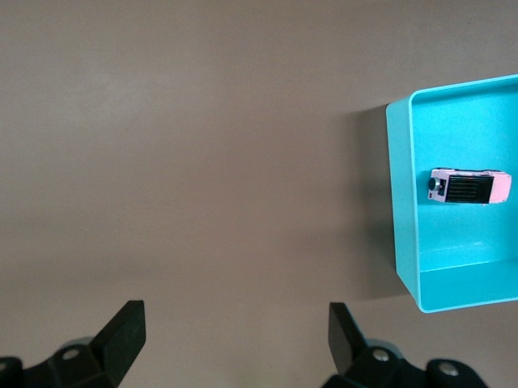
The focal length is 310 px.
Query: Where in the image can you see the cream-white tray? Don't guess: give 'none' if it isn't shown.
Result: none
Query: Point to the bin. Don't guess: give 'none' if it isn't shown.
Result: column 401, row 203
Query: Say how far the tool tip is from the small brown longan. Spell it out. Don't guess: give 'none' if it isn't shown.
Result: none
